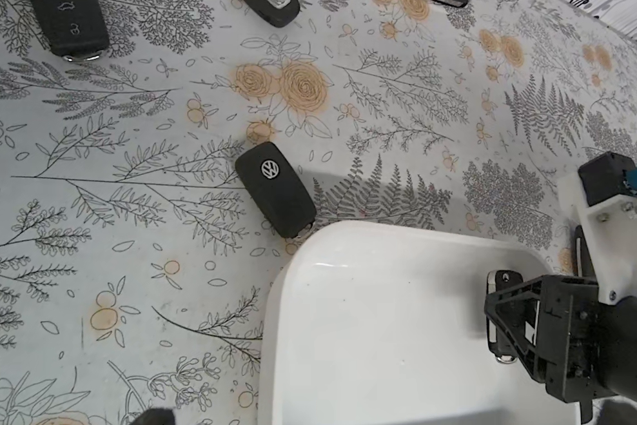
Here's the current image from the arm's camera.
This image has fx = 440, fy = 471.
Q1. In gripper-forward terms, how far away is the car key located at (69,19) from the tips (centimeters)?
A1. 21.1 centimeters

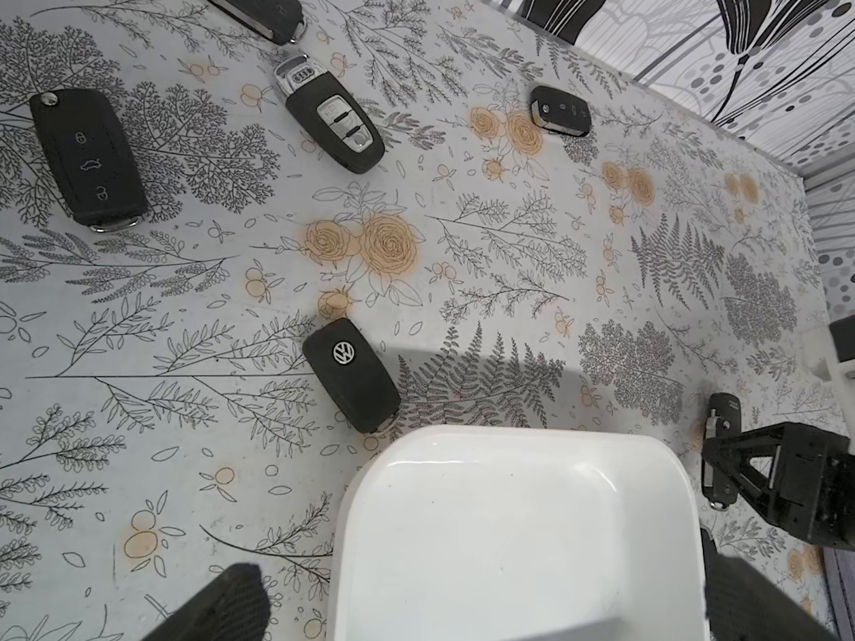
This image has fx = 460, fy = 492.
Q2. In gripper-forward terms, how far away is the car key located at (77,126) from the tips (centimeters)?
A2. 18.2 centimeters

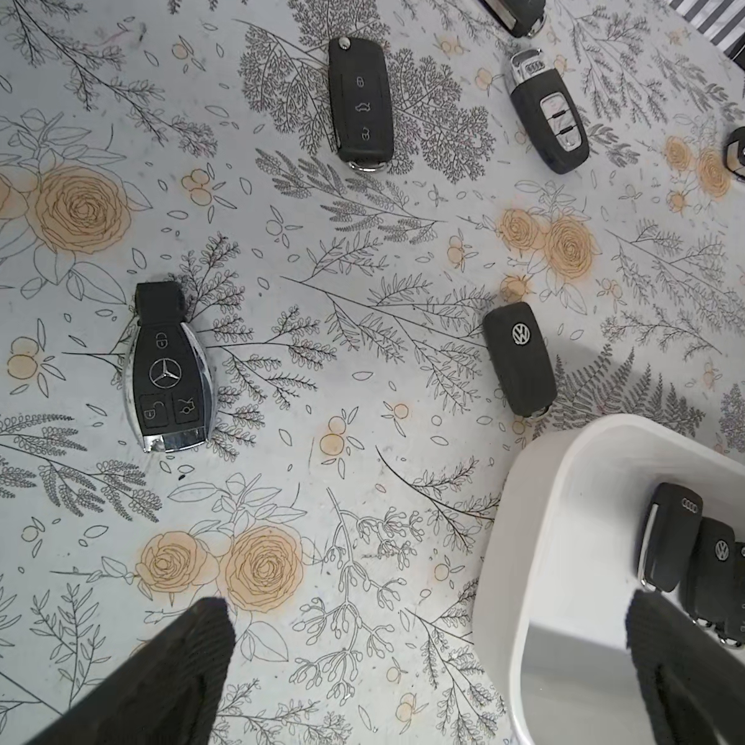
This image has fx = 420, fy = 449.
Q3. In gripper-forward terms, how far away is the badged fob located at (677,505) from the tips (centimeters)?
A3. 15.1 centimeters

